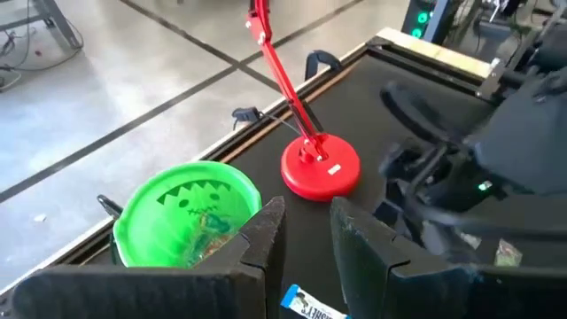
quick check: the spot at x=81, y=103 or the spot at x=66, y=217 closer to cam?
Answer:
The spot at x=66, y=217.
quick check: the spot at x=268, y=206 or the spot at x=39, y=226 closer to cam?
Answer:
The spot at x=268, y=206.
quick check: the spot at x=307, y=175 or the spot at x=102, y=76 closer to cam?
Answer:
The spot at x=307, y=175.
From where this photo was taken, how far away is the spot at x=236, y=14?
Answer:
3.00 m.
How long would a straight line from the spot at x=102, y=76 to the spot at x=307, y=175 be?
Answer:
2.43 m.
Give an estimate of the distance between the spot at x=39, y=226 and the spot at x=236, y=14.
Answer:
2.56 m.
